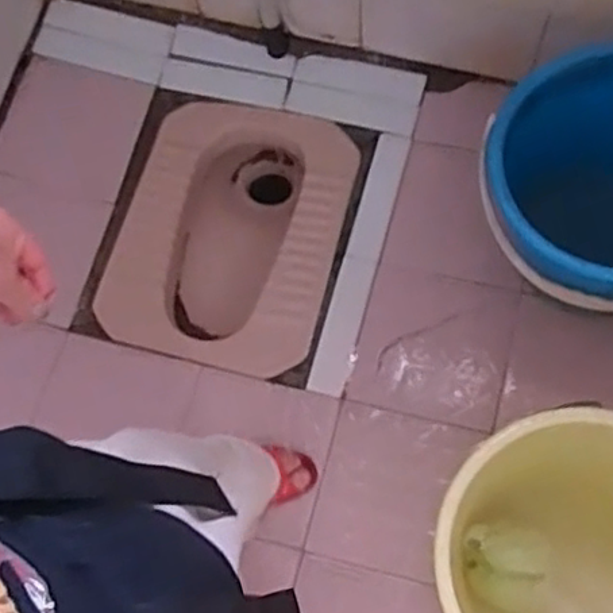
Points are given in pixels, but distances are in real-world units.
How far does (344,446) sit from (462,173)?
50.4 cm

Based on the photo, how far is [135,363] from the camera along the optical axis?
1389 mm

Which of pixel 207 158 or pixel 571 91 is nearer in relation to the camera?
pixel 571 91

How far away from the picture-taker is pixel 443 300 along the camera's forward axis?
1.358 m

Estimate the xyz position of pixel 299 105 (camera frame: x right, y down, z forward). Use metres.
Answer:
(-0.013, -0.367, 1.516)

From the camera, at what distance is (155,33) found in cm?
157.9

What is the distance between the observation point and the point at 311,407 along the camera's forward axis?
134.5 centimetres

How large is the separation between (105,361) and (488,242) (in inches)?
26.06

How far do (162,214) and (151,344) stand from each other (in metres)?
0.247

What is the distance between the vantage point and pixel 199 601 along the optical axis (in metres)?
0.386

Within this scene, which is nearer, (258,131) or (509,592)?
(509,592)

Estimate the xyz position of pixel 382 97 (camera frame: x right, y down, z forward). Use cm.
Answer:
(13.8, -37.6, 148.7)

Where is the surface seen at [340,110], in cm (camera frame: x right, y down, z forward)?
(6.3, -35.5, 149.5)

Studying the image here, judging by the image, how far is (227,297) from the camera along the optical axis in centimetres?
156.1

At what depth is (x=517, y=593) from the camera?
3.521ft

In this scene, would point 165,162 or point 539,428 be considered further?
point 165,162

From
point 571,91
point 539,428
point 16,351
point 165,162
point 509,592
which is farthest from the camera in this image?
point 165,162

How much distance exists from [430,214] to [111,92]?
2.110 ft

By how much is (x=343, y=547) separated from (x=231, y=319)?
1.630 feet

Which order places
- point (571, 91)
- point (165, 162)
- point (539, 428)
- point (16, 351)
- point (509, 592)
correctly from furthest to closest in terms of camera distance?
point (165, 162)
point (16, 351)
point (571, 91)
point (509, 592)
point (539, 428)

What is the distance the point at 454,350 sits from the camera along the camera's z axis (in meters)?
1.340

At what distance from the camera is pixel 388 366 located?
1354mm

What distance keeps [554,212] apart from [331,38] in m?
0.501
